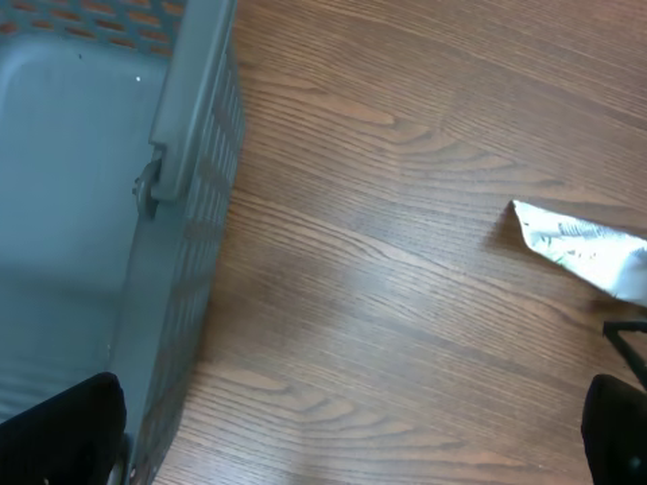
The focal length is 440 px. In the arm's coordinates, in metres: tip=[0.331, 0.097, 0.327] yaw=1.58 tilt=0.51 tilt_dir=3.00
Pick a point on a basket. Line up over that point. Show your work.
Basket: pixel (80, 116)
Spot straight below the gripper: (317, 293)
Offset right in the picture ≈ -0.222 m
Offset up in the picture ≈ 0.165 m
Picture right, in the arm's axes = (cos(yaw), sin(yaw)) = (cos(1.58), sin(1.58)) = (-0.009, 1.000)
Picture up, in the arm's axes = (-sin(yaw), cos(yaw)) = (-1.000, -0.009)
Move = offset right × picture right + offset up × picture up = -0.222 × (-0.009, 1.000) + 0.165 × (-1.000, -0.009) = (-0.163, -0.223) m
New position = tip + move = (0.331, 0.097) + (-0.163, -0.223) = (0.168, -0.126) m
Distance to move = √((-0.163)² + (-0.223)²) = 0.276 m
Already lined up (within 0.02 m)? 0.276 ≥ 0.02, so no
